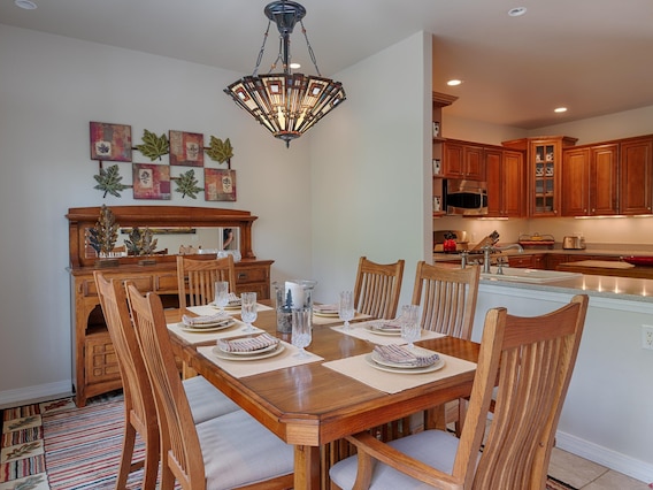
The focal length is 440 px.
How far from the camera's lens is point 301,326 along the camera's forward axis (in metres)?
1.65

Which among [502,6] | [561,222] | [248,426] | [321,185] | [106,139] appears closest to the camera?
[248,426]

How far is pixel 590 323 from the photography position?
8.41 feet

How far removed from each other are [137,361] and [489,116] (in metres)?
5.83

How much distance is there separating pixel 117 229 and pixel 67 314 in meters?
0.79

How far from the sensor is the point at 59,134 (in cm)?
340

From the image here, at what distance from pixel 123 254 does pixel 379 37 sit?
108 inches

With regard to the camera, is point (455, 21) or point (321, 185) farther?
point (321, 185)

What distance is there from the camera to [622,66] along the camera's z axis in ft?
13.8

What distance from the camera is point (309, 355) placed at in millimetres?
1731

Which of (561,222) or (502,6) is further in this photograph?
(561,222)

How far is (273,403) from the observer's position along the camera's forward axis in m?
1.28

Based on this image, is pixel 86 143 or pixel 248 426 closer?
pixel 248 426

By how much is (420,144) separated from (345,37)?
1044 millimetres

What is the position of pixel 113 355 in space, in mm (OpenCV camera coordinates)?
(-1595, 829, 3222)

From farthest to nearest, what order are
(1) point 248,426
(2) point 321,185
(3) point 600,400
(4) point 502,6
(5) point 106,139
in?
(2) point 321,185
(5) point 106,139
(4) point 502,6
(3) point 600,400
(1) point 248,426

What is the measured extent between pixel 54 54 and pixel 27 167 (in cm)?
92

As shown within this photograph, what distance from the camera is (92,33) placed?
3339 millimetres

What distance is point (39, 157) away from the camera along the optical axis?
3324mm

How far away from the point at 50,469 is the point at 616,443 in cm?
308

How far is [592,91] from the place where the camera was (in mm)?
5012

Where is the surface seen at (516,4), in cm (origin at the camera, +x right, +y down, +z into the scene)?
(127, -162, 296)

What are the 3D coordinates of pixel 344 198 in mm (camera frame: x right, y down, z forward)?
(173, -459, 4311)
